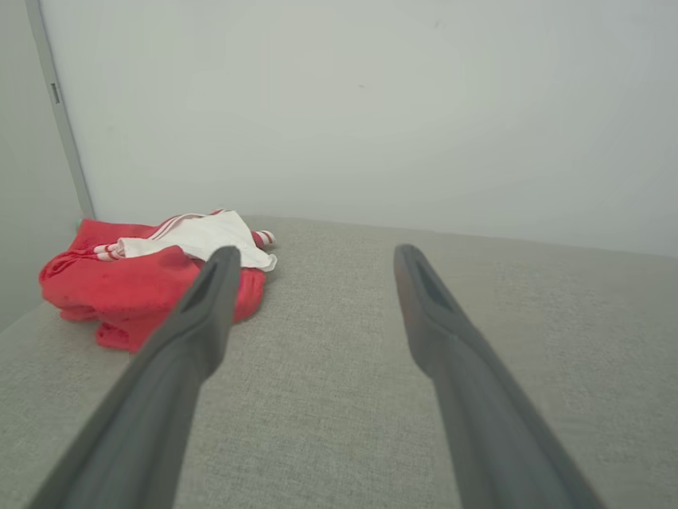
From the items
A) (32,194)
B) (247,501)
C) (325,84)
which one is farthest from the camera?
(32,194)

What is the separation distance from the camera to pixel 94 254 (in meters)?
0.337

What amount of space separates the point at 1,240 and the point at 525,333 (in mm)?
830

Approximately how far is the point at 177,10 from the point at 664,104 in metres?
0.768

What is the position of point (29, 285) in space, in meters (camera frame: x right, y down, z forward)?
(-0.600, 0.061, 0.729)

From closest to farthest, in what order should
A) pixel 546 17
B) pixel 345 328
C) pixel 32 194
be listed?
1. pixel 345 328
2. pixel 546 17
3. pixel 32 194

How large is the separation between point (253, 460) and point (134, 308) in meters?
0.130

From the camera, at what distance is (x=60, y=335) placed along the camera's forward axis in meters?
0.332

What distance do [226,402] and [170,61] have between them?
63.0cm

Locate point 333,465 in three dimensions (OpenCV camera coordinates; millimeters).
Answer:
(-3, 121, 229)

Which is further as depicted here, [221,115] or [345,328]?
[221,115]

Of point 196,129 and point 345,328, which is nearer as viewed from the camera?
point 345,328

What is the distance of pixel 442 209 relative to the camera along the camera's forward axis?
685 mm

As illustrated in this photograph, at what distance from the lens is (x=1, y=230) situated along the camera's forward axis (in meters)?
0.655

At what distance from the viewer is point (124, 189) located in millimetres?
813

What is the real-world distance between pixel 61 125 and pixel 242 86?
1.301 feet

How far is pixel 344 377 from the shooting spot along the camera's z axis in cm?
28.2

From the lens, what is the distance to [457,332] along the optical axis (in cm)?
7.5

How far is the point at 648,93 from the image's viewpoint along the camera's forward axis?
53.7 centimetres

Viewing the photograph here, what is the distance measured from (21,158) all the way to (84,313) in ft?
1.789

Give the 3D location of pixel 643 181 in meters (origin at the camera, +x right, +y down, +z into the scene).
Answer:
(0.474, -0.114, 0.596)

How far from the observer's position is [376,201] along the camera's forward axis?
704 millimetres

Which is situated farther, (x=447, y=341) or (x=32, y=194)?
(x=32, y=194)
